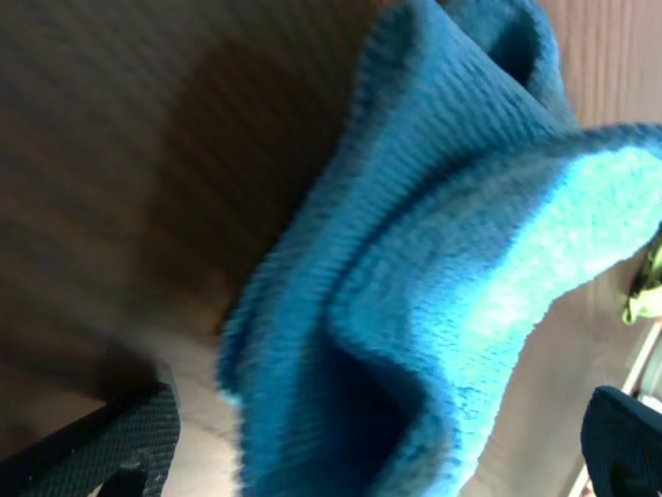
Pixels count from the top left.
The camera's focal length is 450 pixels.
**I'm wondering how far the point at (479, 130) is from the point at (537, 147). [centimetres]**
1.3

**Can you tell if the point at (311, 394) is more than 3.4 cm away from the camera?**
yep

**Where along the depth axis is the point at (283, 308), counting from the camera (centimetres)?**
8.0

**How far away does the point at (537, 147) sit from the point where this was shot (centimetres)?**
8.7

